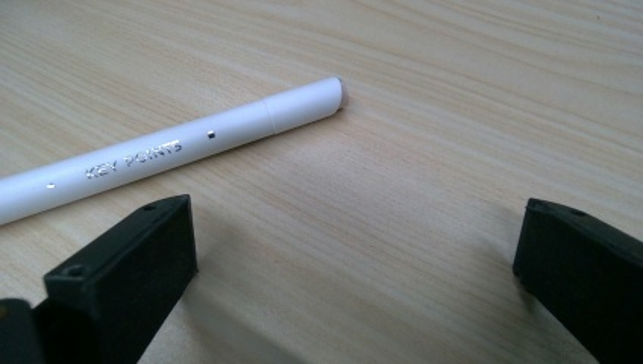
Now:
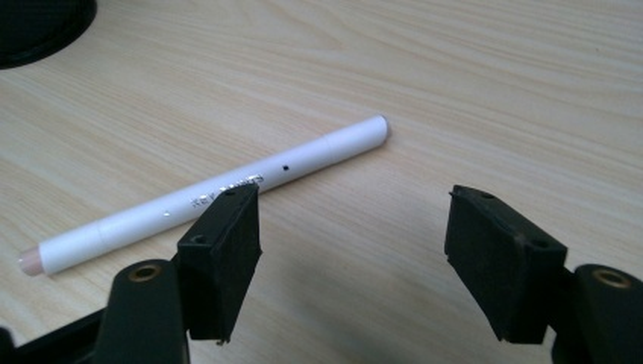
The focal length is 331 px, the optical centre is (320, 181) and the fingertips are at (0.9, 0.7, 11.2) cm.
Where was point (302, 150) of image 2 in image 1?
[234, 115]
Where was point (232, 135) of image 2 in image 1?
[160, 97]
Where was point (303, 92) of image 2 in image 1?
[251, 51]
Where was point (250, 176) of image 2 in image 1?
[166, 144]
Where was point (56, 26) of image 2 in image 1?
out of view
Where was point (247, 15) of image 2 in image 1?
out of view
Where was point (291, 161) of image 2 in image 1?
[219, 128]
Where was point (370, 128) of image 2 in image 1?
[322, 92]
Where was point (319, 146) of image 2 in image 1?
[255, 111]
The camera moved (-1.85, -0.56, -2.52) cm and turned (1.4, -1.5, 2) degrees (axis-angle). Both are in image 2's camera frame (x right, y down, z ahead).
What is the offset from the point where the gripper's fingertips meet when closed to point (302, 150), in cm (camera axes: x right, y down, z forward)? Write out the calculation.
Match in image 1: (234, 115)
Lens distortion: small
Corrected for the turn = (234, 115) rotated by (-1.4, 1.5, -2) degrees = (241, 127)
Parallax in x = 241 - 302 = -61 px
Pixels from centre = 241 - 320 = -79 px
Depth = (focal length * move right - pixels from centre * move ahead) / parallax = (331 * (-1.85) - (-79) * (-2.52)) / (-61) = (-612.35 - 199.08) / (-61) = -811.43 / (-61) = 13.3 cm
Right of the camera = (x - centre x) * depth / focal length = (302 - 320) * 13.3 / 331 = -0.7 cm
Down from the camera = (y - centre y) * depth / focal length = (150 - 181) * 13.3 / 331 = -1.2 cm
Offset = (right, down, depth) - fingertips = (-0.7, -1.2, 13.3) - (0.9, 0.7, 11.2) = (-1.6, -1.9, 2.1) cm
Between the fingers? no
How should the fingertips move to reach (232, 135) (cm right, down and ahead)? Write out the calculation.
Match in image 1: (160, 97)
Lens distortion: small
Corrected for the turn = (160, 97) rotated by (-1.4, 1.5, -2) degrees = (169, 112)
Parallax in x = 169 - 232 = -63 px
Pixels from centre = 169 - 320 = -151 px
Depth = (focal length * move right - pixels from centre * move ahead) / parallax = (331 * (-1.85) - (-151) * (-2.52)) / (-63) = (-612.35 - 380.52) / (-63) = -992.87 / (-63) = 15.8 cm
Right of the camera = (x - centre x) * depth / focal length = (232 - 320) * 15.8 / 331 = -4.2 cm
Down from the camera = (y - centre y) * depth / focal length = (135 - 181) * 15.8 / 331 = -2.2 cm
Offset = (right, down, depth) - fingertips = (-4.2, -2.2, 15.8) - (0.9, 0.7, 11.2) = (-5.1, -2.9, 4.6) cm
Between the fingers? no
